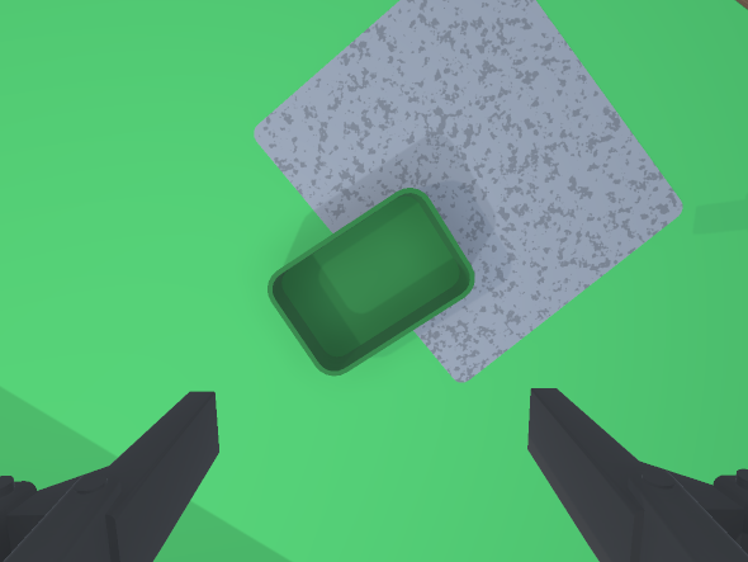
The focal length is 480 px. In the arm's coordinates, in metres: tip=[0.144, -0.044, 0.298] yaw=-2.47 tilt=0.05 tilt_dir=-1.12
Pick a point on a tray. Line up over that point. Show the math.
Tray: pixel (372, 282)
Where the gripper would land: (367, 281)
Error right in the picture ≈ 0.003 m
Error up in the picture ≈ -0.001 m
Picture right, in the arm's axes = (cos(yaw), sin(yaw)) = (cos(-2.47), sin(-2.47)) = (-0.783, -0.622)
Picture up, in the arm's axes = (-sin(yaw), cos(yaw)) = (0.622, -0.783)
Move = error right × picture right + error up × picture up = 0.003 × (-0.783, -0.622) + (-0.001) × (0.622, -0.783) = (-0.003, -0.001) m
New position = tip + move = (0.144, -0.044) + (-0.003, -0.001) = (0.141, -0.045) m
Length of the move = √((-0.003)² + (-0.001)²) = 0.003 m
Already lined up (within 0.02 m)? 0.003 < 0.02, so yes
